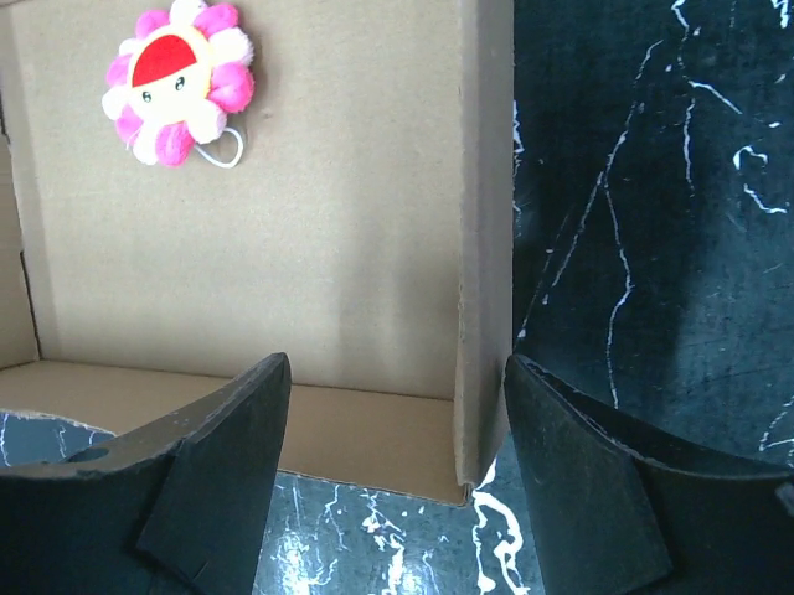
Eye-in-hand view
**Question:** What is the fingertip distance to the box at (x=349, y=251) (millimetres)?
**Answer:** I'd put it at 60 millimetres.

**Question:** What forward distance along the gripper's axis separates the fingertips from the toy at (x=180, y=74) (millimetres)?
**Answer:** 100 millimetres.

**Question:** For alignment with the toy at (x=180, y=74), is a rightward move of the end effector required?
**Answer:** no

